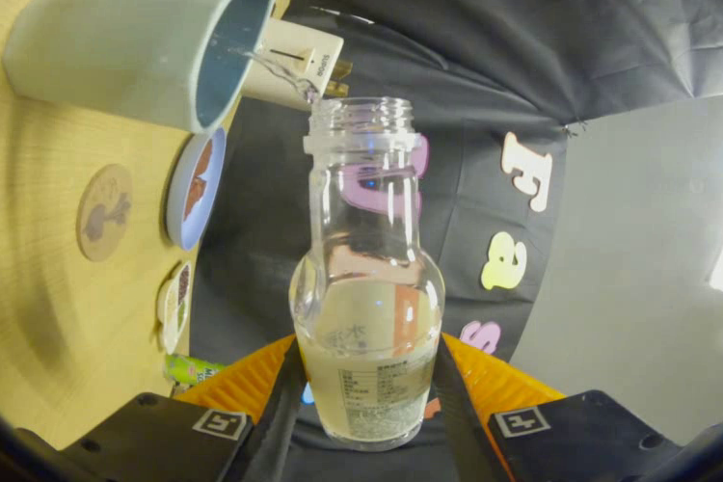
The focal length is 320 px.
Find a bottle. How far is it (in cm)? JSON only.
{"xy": [365, 281], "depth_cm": 10.3}
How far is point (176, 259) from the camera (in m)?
0.453
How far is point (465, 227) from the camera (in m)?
1.131
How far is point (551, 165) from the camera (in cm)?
142.6
